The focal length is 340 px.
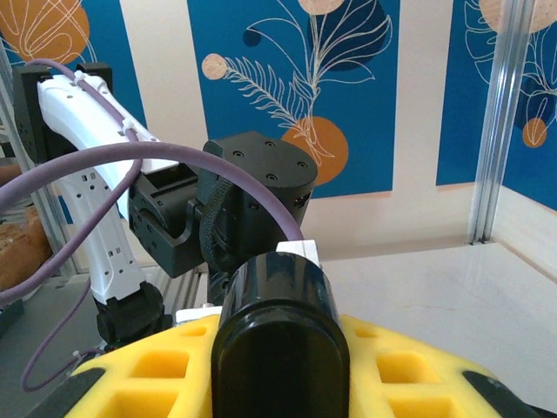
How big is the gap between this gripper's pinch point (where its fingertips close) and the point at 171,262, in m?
0.173

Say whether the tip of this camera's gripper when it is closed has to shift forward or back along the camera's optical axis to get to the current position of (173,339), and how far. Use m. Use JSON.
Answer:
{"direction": "back", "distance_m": 0.019}

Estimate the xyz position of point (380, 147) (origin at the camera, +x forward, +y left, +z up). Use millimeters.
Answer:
(775, -236, 139)

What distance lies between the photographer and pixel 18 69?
1.097 ft

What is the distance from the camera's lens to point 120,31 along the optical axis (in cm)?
65.1

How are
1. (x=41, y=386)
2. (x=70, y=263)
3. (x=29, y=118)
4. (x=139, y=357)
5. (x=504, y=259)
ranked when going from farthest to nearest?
(x=70, y=263)
(x=504, y=259)
(x=41, y=386)
(x=29, y=118)
(x=139, y=357)

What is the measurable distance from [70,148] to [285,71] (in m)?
0.447

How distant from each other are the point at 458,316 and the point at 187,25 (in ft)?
2.400

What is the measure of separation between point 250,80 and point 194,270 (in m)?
0.441

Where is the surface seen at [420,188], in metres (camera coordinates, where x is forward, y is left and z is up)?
(0.822, -0.347, 0.049)

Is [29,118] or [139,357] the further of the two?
[29,118]

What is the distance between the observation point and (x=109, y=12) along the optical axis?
0.639 metres

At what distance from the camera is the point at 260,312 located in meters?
0.067

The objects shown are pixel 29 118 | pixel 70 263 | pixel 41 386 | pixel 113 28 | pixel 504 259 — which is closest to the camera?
pixel 29 118

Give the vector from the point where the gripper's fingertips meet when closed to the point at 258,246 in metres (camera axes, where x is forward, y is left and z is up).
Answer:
(0.110, 0.013, 0.012)

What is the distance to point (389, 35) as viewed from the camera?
685 mm

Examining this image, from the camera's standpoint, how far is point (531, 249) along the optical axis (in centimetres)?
72.2

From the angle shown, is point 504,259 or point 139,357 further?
point 504,259

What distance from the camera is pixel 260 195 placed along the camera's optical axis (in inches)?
6.31

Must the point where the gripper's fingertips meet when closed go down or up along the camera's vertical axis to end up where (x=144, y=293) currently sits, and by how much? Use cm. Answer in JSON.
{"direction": "down", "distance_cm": 9.0}

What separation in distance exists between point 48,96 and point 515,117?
84.7cm

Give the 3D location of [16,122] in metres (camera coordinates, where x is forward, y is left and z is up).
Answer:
(0.389, 0.299, 0.100)

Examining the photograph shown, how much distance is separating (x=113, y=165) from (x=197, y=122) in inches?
18.18

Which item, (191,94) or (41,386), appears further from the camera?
(191,94)

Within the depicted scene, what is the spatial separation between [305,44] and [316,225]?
40.0cm

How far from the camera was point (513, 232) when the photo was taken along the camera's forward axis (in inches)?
30.20

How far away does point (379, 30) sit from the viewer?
26.80 inches
